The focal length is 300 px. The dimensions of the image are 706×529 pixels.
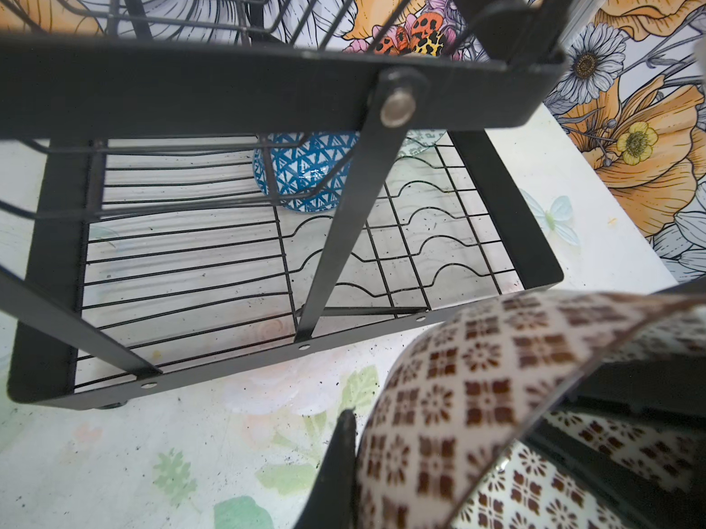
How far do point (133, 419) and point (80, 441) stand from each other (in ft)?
0.101

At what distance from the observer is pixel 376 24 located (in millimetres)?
439

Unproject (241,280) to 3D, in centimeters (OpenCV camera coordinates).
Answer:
(-10.2, 1.3, 28.9)

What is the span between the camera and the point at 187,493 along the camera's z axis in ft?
0.737

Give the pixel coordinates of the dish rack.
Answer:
[212, 372]

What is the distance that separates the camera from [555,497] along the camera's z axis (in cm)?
11.1

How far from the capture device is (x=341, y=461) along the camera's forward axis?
0.072m

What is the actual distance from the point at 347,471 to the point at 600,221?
542 millimetres

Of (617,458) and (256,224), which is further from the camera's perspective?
(256,224)

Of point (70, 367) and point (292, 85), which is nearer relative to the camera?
point (292, 85)

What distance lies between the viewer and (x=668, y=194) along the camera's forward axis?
46.2 cm

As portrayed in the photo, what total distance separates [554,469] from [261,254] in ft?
0.870

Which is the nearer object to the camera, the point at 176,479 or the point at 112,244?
the point at 176,479

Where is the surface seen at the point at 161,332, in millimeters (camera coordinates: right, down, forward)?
(-155, 51, 260)

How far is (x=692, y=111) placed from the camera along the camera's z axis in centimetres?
41.5

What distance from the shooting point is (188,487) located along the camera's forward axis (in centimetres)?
22.6

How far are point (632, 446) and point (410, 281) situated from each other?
0.781ft

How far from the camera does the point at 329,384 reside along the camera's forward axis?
271 mm

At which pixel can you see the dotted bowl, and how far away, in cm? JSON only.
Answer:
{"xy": [487, 407], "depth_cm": 4.7}
